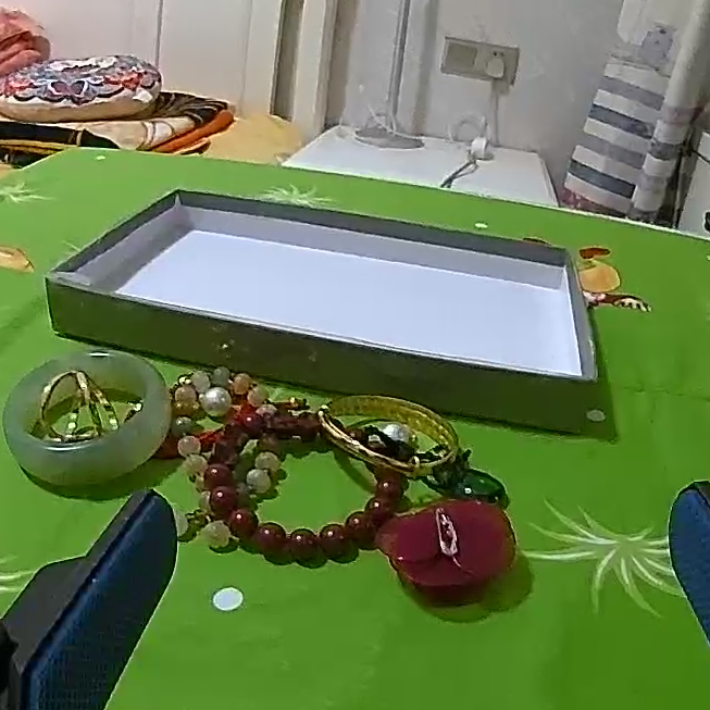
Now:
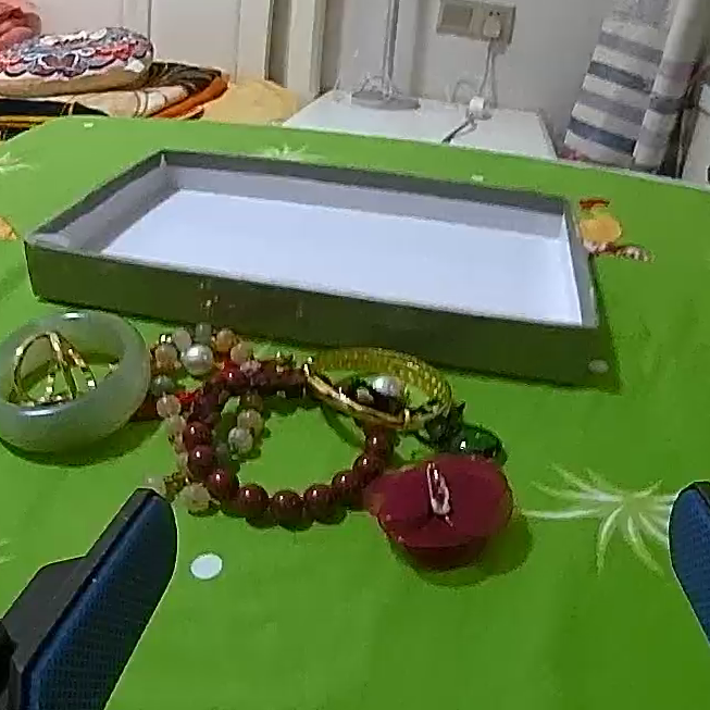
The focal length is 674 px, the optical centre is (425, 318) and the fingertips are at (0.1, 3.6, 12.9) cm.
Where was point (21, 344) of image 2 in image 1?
[48, 381]
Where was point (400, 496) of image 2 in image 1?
[410, 537]
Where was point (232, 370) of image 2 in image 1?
[249, 413]
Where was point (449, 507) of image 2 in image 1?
[457, 548]
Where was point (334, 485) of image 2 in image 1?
[347, 526]
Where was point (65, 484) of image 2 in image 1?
[87, 516]
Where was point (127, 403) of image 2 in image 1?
[149, 442]
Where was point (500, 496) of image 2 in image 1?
[503, 538]
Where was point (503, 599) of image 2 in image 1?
[504, 633]
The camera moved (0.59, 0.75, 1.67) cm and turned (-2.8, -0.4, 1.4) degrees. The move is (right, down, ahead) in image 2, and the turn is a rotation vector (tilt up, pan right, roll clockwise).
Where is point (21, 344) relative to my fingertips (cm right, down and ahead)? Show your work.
Match in image 1: (48, 381)
Lens distortion: too large to triangulate
Depth ≈ 26.1 cm
Right of the camera ≈ -18.0 cm
Down from the camera ≈ 1.1 cm
From the fingertips = (right, down, depth) - fingertips = (-18.0, 1.1, 26.1) - (0.1, 3.6, 12.9) = (-18.1, -2.5, 13.2) cm
If I closed now, would that point be between the fingertips? no
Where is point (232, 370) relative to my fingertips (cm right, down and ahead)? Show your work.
Match in image 1: (249, 413)
Lens distortion: small
Without the rotation = (249, 413) rotated by (2.8, 0.4, -1.4) degrees = (257, 384)
Disparity in x = 257 - 232 = 25 px
Pixels from centre = 257 - 425 = -168 px
Depth = (focal length * move right - pixels from centre * move ahead) / disparity = (674 * 0.59 - (-168) * 1.67) / 25 = (397.66 - (-280.56)) / 25 = 678.22 / 25 = 27.1 cm
Right of the camera ≈ -8.1 cm
Down from the camera ≈ 2.2 cm
From the fingertips = (right, down, depth) - fingertips = (-8.1, 2.2, 27.1) - (0.1, 3.6, 12.9) = (-8.2, -1.4, 14.2) cm
If I closed now, would that point be between the fingertips? no
